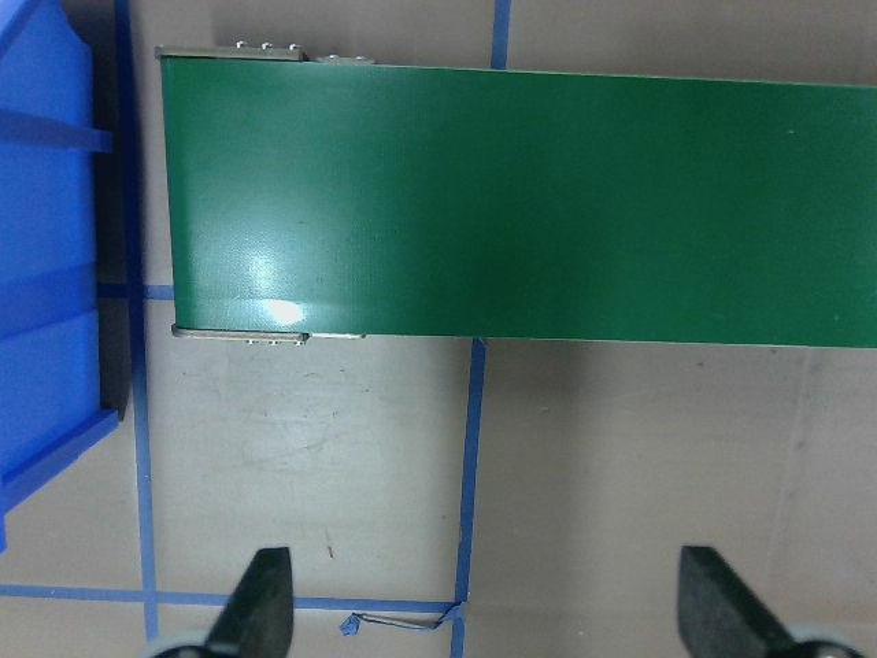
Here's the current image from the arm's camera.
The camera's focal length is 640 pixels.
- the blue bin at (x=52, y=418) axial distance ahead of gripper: 0.226m.
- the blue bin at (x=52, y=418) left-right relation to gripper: Left.
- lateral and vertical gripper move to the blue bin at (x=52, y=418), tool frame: Left: 0.253m, down: 0.022m.
